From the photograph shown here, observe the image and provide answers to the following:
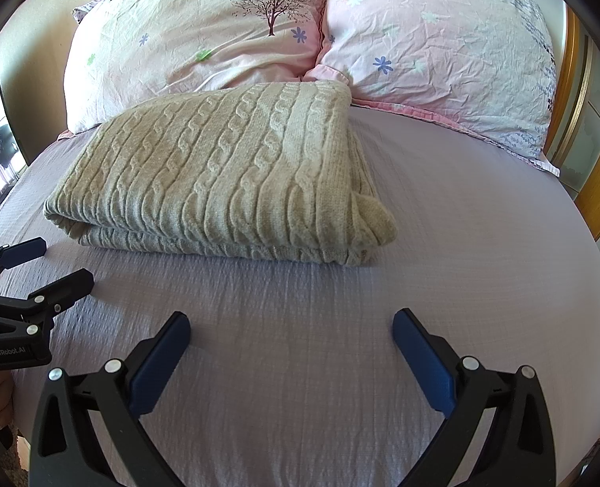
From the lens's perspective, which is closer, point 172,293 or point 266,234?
point 266,234

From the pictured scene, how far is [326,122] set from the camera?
0.124 meters

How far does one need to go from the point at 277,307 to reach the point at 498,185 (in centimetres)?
26.3

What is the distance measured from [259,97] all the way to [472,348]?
21.5 cm

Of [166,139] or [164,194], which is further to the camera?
[166,139]

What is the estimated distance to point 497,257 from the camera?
0.139 metres

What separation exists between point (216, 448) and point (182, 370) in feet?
0.136

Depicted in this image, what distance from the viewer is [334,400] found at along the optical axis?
9.1 centimetres

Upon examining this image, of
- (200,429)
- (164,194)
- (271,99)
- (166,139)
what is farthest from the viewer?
(271,99)

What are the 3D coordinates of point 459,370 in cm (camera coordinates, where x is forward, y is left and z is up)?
(6.2, -5.5, -4.3)

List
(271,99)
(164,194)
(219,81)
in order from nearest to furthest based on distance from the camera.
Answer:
(164,194)
(271,99)
(219,81)

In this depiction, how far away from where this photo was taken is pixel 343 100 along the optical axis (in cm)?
14.4

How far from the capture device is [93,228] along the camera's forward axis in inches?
4.87

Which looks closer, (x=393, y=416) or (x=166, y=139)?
(x=393, y=416)

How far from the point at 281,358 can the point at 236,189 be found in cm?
7.9

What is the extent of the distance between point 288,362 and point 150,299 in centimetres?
8.5

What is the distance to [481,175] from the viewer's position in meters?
0.206

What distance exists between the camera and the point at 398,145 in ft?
0.734

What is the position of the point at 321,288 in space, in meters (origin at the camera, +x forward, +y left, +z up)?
(0.126, -0.012, -0.024)

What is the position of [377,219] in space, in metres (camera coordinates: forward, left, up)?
(0.095, -0.032, 0.010)

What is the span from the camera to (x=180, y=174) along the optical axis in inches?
4.55

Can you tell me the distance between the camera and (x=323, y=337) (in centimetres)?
10.9

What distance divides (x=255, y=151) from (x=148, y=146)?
2.92 inches
